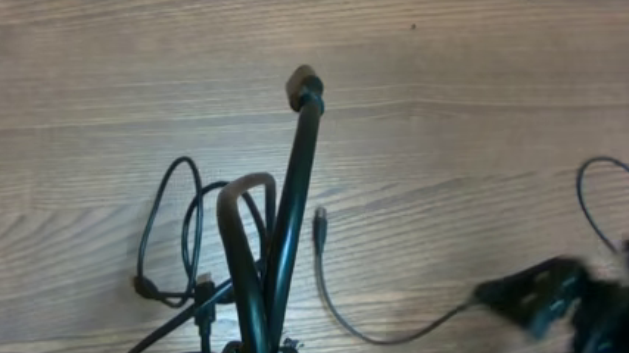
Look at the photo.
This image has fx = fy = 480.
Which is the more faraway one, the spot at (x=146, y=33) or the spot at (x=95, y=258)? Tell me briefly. That's the spot at (x=146, y=33).
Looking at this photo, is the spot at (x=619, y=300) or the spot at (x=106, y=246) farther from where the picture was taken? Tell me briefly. The more distant is the spot at (x=106, y=246).
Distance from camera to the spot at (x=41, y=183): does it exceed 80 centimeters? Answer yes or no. no
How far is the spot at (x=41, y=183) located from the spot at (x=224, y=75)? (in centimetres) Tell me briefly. Close to 22.7 centimeters.
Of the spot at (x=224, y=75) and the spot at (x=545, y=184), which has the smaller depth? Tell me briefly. The nearer one is the spot at (x=224, y=75).
